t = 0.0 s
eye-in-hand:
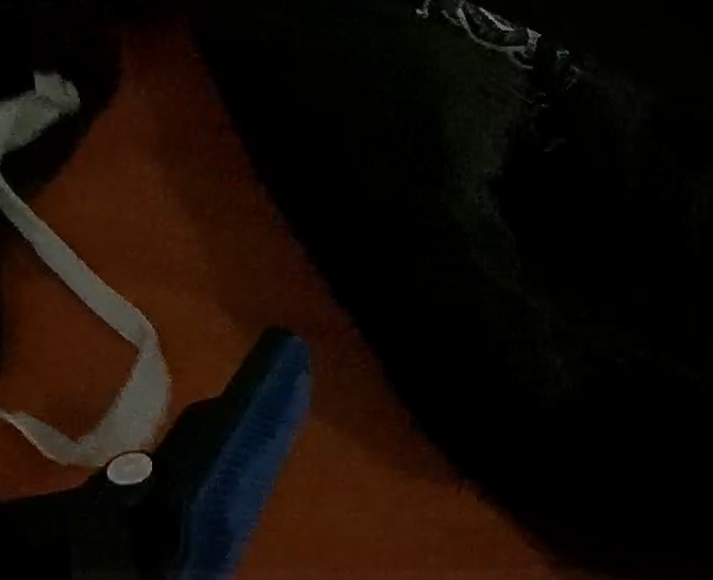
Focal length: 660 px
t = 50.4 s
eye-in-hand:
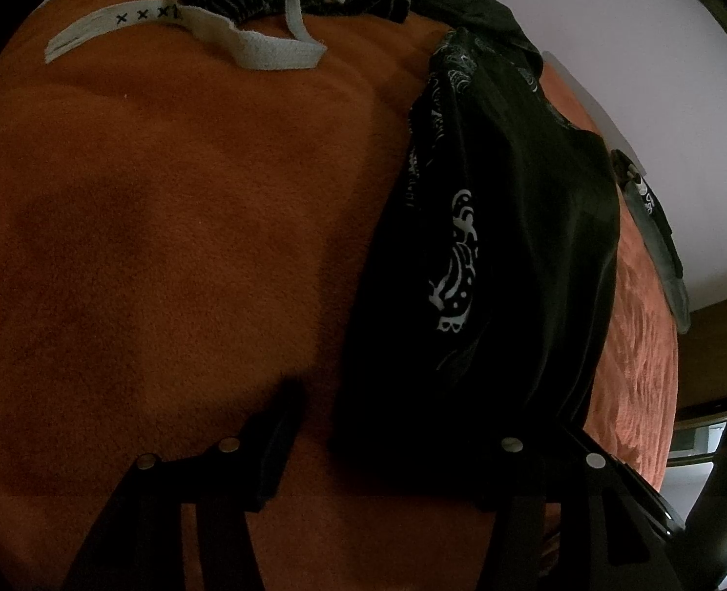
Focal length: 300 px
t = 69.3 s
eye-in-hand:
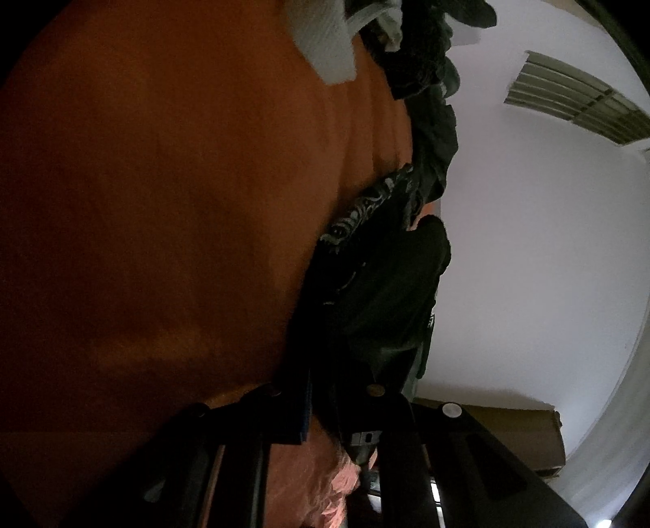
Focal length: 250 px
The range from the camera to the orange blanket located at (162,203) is 0.06 m.
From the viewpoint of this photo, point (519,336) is 1.05 m away.
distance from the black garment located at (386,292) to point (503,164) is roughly 1.31 m
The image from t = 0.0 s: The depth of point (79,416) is 0.24 m.
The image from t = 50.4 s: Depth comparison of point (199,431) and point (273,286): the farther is point (273,286).
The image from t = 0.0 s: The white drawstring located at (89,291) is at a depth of 0.26 m.
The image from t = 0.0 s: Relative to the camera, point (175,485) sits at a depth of 0.08 m.
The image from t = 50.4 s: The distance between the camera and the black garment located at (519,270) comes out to 0.14 m.
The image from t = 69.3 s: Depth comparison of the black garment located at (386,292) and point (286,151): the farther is the black garment located at (386,292).
